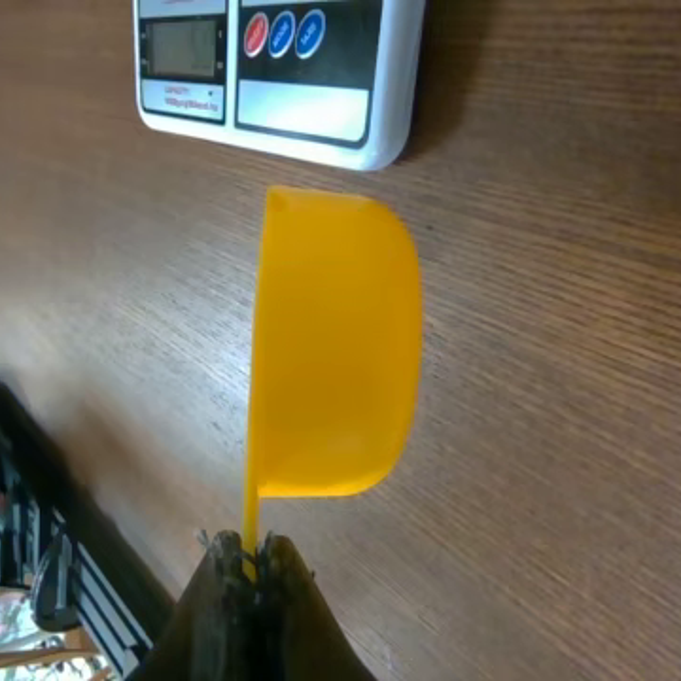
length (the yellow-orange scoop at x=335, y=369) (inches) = 2.1
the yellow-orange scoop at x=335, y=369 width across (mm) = 29
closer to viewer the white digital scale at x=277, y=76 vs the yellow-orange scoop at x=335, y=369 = yellow-orange scoop
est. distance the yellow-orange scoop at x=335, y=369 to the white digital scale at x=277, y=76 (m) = 0.144
